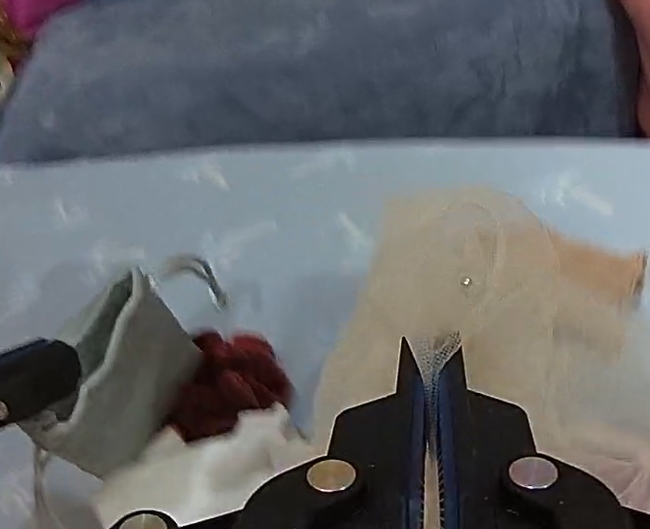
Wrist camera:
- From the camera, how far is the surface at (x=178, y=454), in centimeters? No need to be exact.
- Close to 23 centimeters.
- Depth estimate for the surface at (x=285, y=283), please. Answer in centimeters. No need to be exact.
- Around 34 centimeters.
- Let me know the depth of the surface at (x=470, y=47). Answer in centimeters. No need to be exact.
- Roughly 55 centimeters.
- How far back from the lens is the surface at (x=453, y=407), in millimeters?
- Depth: 97 millimeters.
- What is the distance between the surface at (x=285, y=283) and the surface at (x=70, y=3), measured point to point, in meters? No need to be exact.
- ~0.70 meters
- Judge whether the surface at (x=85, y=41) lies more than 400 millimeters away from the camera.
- Yes
